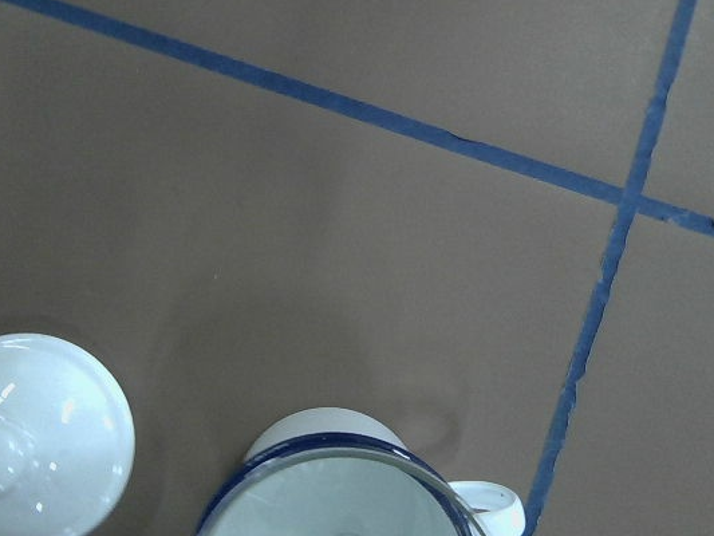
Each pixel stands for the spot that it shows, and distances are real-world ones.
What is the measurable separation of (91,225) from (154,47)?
0.331ft

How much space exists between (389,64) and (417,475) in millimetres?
214

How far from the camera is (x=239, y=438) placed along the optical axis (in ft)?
1.066

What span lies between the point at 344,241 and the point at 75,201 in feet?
0.474

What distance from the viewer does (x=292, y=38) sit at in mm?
336

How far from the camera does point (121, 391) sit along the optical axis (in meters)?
0.316

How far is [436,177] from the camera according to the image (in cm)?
33.7

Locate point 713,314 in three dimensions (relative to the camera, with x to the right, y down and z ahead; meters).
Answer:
(0.192, 0.025, 0.343)

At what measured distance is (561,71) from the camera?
34.4 centimetres

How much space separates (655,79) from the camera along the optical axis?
0.347m

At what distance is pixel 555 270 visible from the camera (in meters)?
0.339

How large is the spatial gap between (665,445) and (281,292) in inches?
8.70

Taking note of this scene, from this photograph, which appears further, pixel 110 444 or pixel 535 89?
pixel 535 89

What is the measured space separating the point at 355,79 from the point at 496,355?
166 mm

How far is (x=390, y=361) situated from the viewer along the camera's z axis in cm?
33.1

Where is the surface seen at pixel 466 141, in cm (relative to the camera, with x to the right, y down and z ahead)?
(5.9, -6.8, 33.9)

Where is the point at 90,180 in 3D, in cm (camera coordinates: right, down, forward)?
(-14.1, -4.7, 32.5)

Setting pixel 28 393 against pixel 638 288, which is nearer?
pixel 28 393

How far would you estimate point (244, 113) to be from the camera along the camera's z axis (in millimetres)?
332

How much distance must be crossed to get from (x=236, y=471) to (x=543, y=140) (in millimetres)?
241

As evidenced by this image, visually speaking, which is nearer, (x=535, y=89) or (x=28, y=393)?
(x=28, y=393)
